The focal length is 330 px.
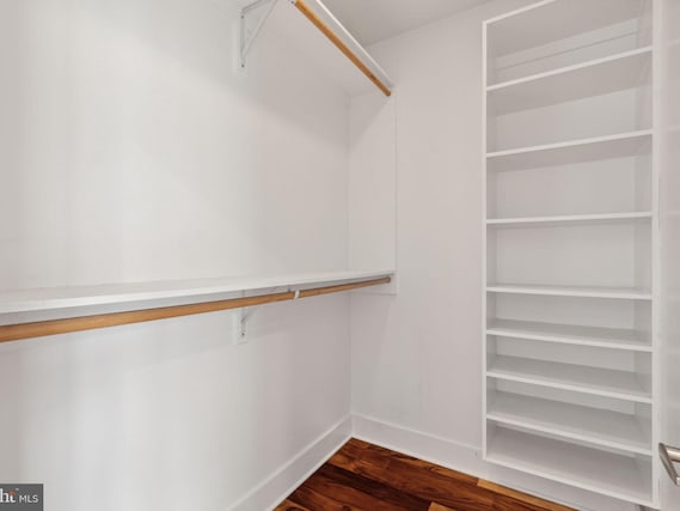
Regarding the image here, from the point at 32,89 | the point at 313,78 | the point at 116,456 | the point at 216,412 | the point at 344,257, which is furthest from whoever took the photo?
the point at 344,257

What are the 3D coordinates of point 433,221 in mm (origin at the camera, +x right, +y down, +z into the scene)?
(537, -192, 1871)

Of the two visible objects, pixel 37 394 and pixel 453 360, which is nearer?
pixel 37 394

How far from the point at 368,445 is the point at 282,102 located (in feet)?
6.53

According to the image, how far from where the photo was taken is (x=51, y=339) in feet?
2.71

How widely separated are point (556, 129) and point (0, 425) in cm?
222

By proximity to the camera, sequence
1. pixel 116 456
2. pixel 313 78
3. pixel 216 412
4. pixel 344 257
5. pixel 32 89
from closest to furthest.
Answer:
pixel 32 89 < pixel 116 456 < pixel 216 412 < pixel 313 78 < pixel 344 257

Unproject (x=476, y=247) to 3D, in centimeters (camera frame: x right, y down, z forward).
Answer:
(72, -4, 172)

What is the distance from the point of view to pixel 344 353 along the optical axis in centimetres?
209

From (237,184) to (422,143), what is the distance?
1128 millimetres

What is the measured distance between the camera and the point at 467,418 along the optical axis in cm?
175

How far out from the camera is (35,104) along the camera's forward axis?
0.80m

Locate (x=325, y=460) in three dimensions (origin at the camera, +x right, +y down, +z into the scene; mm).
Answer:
(-79, 1152, 1845)

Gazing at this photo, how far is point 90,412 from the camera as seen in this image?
2.95 feet

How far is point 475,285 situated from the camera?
1725 millimetres

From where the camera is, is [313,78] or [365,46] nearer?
[313,78]

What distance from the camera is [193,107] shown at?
3.78 ft

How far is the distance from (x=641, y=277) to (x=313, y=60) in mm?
1802

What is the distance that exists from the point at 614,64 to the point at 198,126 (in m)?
1.58

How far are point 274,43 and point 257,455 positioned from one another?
6.03 ft

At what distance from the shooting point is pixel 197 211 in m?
1.17

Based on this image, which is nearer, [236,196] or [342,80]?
[236,196]

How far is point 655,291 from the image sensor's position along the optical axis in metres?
1.10
